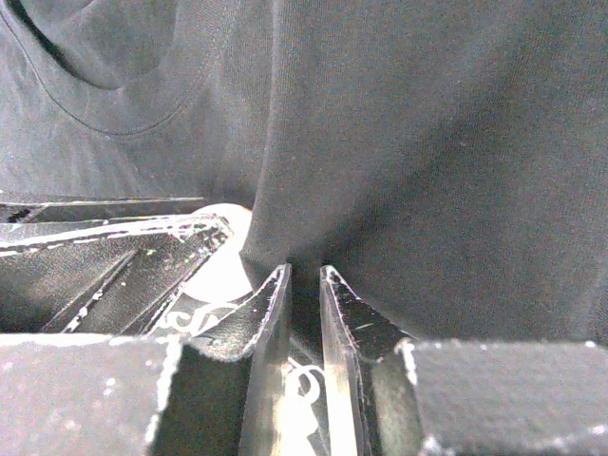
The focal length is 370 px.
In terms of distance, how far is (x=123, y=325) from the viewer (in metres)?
0.131

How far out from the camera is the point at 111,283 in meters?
0.124

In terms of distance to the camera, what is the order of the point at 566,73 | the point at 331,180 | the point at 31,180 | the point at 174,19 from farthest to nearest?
the point at 31,180
the point at 174,19
the point at 331,180
the point at 566,73

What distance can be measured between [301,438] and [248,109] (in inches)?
5.65

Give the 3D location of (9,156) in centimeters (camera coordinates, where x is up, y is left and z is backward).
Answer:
(5.1, 20.5, -25.1)

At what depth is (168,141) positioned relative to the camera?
0.172 meters

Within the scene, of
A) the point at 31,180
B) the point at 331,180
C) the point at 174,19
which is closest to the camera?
the point at 331,180

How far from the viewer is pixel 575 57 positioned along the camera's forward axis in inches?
3.47

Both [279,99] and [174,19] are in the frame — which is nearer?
[279,99]

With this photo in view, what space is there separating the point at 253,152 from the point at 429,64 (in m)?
0.073

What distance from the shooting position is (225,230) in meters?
0.142

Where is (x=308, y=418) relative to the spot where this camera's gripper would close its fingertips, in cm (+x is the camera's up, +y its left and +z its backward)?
(-6.5, -0.1, -1.2)

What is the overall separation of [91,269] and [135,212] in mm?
27

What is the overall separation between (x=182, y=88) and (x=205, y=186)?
4.3 centimetres

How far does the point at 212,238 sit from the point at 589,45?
12.4 centimetres

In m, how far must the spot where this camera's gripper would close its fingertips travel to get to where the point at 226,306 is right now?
0.043

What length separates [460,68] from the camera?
0.330ft

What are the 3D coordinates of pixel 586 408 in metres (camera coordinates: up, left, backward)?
(-0.015, -0.023, -0.031)

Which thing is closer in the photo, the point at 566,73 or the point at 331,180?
the point at 566,73

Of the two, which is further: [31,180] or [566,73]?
[31,180]

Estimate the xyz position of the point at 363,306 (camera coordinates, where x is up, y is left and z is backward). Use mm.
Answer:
(-20, -15, -99)

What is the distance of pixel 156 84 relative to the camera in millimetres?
168

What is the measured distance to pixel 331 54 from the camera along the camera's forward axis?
117mm

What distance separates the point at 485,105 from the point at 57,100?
22.4 cm

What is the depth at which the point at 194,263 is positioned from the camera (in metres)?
0.139

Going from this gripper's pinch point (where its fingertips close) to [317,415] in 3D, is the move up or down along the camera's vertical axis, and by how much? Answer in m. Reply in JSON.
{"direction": "down", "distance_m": 0.063}

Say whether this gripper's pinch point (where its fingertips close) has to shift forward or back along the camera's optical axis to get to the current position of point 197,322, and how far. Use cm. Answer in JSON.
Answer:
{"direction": "forward", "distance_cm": 2.7}
